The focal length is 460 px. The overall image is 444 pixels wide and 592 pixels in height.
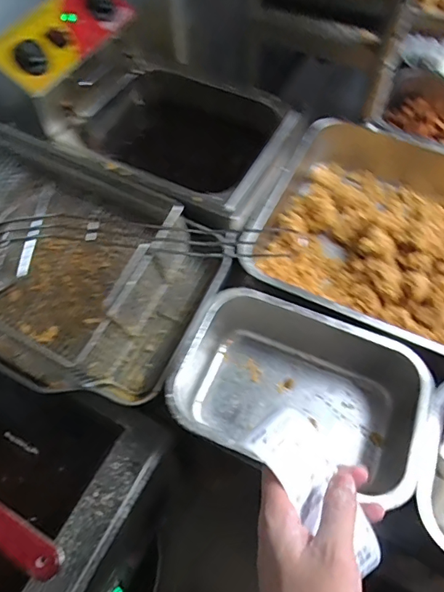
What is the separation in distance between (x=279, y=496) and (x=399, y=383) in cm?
41.8

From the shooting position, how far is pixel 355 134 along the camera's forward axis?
2.830ft

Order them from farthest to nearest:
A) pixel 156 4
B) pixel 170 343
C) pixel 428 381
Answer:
pixel 156 4, pixel 170 343, pixel 428 381

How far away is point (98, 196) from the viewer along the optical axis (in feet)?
2.429

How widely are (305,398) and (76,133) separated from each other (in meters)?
0.561

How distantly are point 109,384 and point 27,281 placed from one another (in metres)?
0.216

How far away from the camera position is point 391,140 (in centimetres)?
84.7

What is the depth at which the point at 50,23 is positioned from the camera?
71.9 centimetres

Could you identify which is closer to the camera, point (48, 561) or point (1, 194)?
point (48, 561)

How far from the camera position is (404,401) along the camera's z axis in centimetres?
67.8

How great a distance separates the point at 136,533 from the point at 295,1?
1.059m

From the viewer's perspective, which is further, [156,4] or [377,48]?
[156,4]

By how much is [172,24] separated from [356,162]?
1.456 feet

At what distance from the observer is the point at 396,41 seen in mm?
736

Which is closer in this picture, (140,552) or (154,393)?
(154,393)

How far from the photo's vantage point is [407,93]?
988 millimetres

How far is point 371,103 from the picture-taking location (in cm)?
84.9

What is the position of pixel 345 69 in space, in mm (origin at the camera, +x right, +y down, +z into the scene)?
(220, -402, 806)

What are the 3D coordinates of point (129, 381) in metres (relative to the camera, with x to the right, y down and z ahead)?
(-0.131, 0.120, 0.668)

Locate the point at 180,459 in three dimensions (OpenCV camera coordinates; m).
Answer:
(-0.088, 0.341, 0.993)

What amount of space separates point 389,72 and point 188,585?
4.401 feet

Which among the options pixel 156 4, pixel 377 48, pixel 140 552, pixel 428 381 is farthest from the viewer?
pixel 140 552

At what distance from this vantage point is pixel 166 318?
685mm
